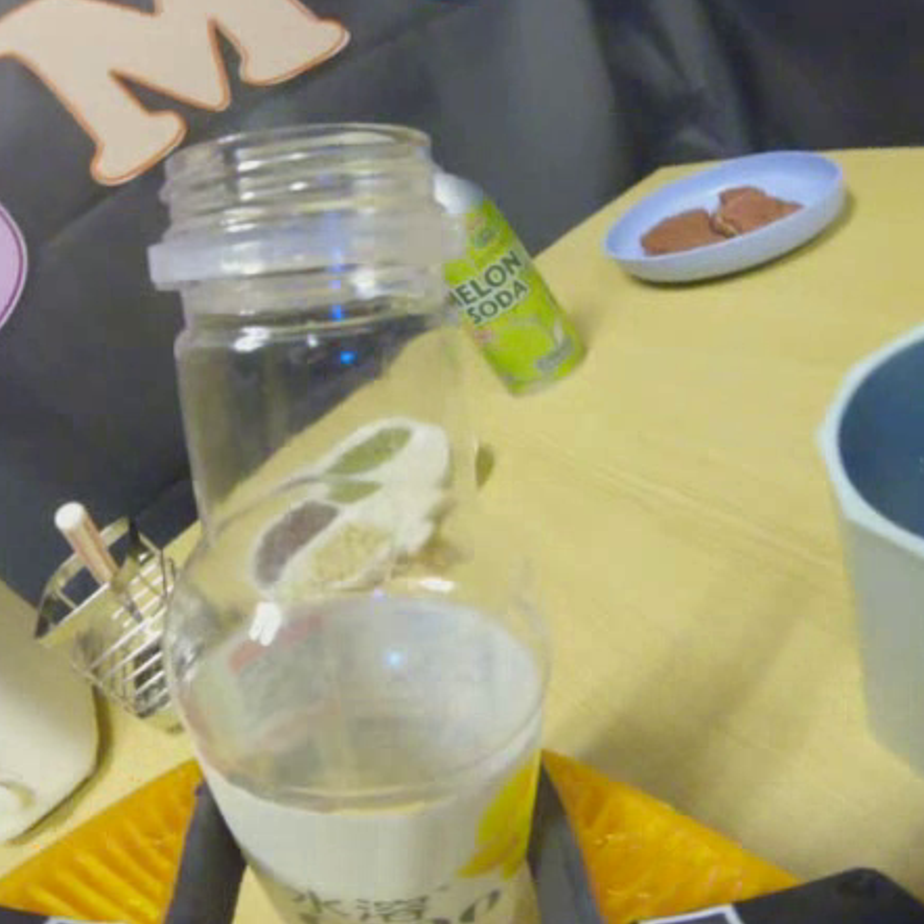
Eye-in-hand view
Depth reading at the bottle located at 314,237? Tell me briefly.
I'd say 7.8 centimeters.
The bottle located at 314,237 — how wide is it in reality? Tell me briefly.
I'd estimate 3.7 centimeters.
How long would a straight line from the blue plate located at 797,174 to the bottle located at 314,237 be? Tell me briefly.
Roughly 57.2 centimeters in a straight line.
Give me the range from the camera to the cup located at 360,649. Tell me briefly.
Looks like 8.9 centimeters.
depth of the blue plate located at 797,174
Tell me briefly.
The depth is 44.3 centimeters.
